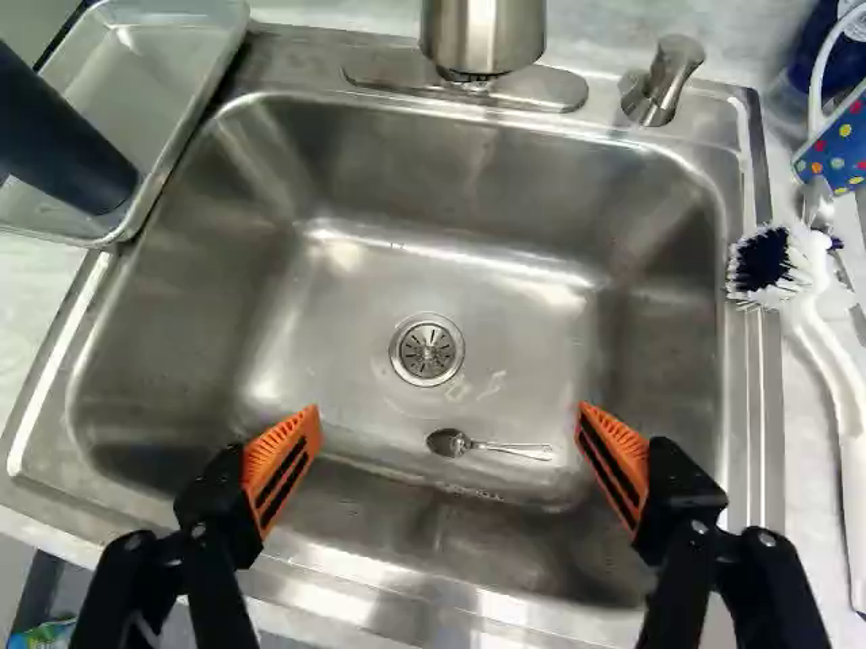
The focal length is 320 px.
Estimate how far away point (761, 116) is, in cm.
31.9
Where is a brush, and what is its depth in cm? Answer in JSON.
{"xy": [767, 265], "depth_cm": 23.5}
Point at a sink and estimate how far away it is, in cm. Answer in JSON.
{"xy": [325, 285], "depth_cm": 50.2}
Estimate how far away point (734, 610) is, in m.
0.10
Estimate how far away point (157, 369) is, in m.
0.34
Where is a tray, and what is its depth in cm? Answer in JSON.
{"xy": [153, 61], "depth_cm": 36.8}
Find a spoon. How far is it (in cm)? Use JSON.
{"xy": [505, 448], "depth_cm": 43.0}
